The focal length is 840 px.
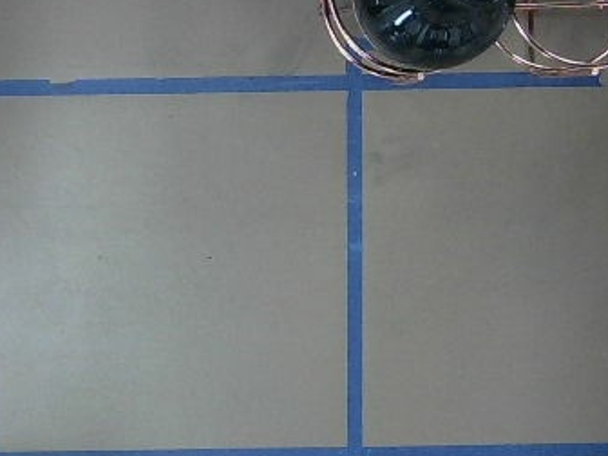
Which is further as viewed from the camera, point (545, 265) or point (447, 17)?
point (545, 265)

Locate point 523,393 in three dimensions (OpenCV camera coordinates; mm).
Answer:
(141, 106, 546)

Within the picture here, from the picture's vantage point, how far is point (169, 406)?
0.549 m

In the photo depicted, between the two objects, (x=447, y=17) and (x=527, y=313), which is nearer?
(x=447, y=17)

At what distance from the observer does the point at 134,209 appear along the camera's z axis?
52.9cm

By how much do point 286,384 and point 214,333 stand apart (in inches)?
2.23

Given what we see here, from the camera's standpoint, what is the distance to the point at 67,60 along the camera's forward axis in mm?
515

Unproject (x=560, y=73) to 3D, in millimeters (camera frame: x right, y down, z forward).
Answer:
(151, -91, 486)

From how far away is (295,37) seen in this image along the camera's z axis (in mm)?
512

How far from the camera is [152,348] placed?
54.3 cm

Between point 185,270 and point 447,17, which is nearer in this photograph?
point 447,17

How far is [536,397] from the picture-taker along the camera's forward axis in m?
0.547

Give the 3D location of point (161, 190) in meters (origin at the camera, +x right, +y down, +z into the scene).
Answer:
(-0.089, -0.024, 0.527)

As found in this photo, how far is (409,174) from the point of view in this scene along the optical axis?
525 mm

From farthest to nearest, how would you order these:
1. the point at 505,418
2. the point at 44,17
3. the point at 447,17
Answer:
the point at 505,418, the point at 44,17, the point at 447,17

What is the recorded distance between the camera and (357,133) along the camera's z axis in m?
0.521

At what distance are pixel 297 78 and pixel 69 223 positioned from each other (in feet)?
0.559

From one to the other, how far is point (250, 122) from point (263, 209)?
0.182 ft

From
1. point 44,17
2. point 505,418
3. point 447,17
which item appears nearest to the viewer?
point 447,17

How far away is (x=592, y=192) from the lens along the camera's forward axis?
0.526m

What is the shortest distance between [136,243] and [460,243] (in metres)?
0.205

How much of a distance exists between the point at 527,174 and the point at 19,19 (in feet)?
1.089

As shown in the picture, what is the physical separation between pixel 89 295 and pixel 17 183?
0.084 m
